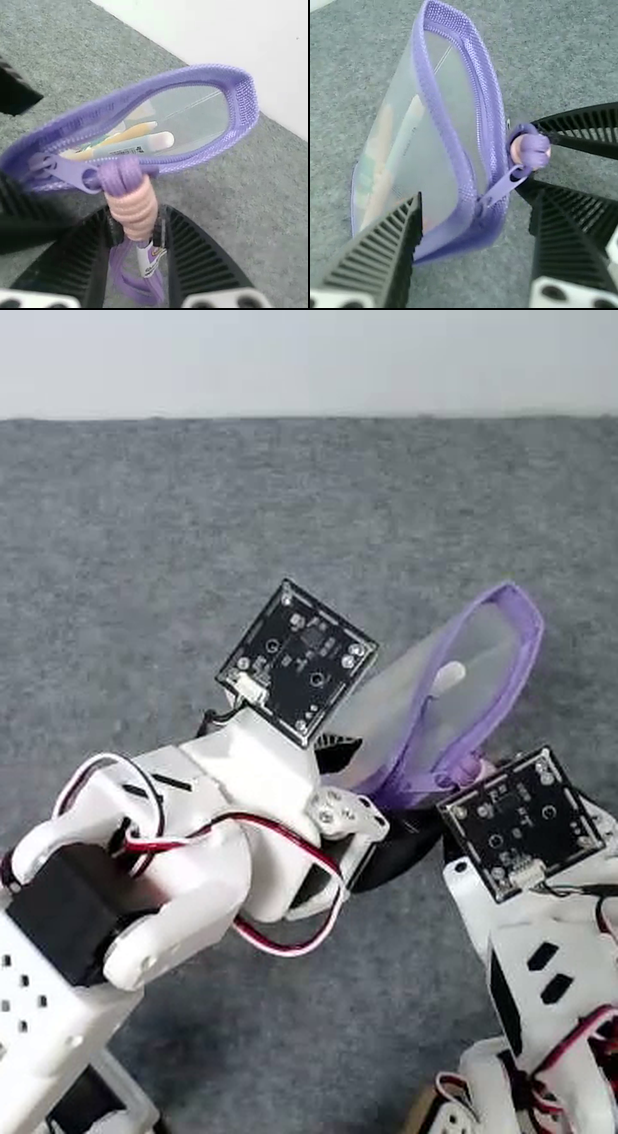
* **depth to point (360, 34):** 41.3 cm
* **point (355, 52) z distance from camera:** 39.7 cm
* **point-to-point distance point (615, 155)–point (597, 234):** 3.9 cm
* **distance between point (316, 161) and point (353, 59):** 15.8 cm
